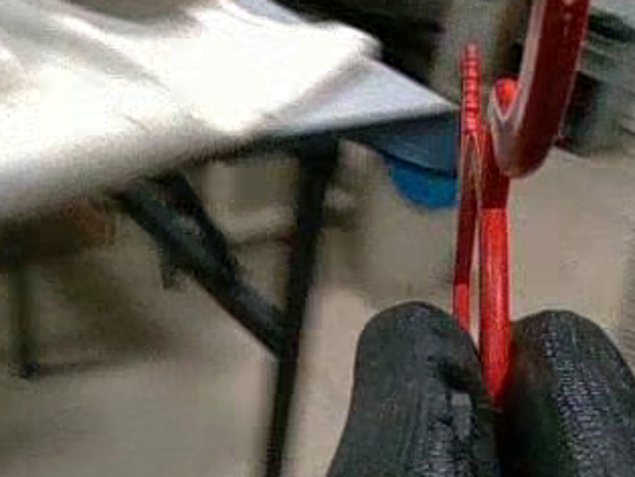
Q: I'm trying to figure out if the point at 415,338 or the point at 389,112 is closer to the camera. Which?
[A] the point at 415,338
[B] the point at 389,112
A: A
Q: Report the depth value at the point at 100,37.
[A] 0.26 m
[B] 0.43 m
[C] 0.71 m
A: B
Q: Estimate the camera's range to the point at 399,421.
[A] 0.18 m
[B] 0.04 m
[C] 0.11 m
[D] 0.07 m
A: D
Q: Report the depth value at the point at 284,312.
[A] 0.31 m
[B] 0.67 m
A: B
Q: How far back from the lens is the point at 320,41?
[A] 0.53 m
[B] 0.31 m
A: A
